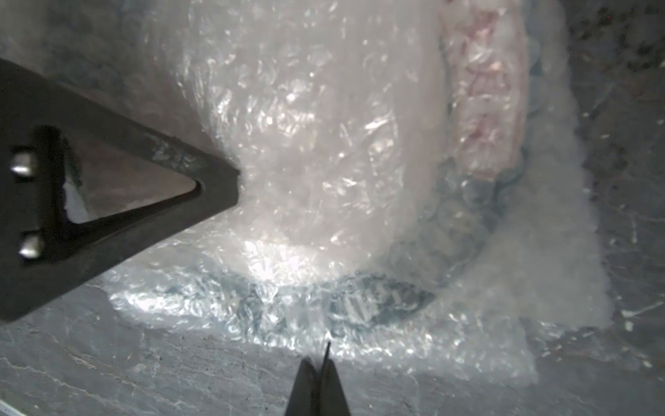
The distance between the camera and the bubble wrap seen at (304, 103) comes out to 103 millimeters.
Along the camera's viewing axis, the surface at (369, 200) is 112 millimeters out.
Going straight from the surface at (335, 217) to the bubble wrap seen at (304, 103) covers 42 millimeters.
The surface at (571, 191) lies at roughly 117 millimeters from the camera.
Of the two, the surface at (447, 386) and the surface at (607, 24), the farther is the surface at (447, 386).
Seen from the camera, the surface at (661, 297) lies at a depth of 126 millimeters.
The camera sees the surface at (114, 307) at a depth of 164 millimeters.
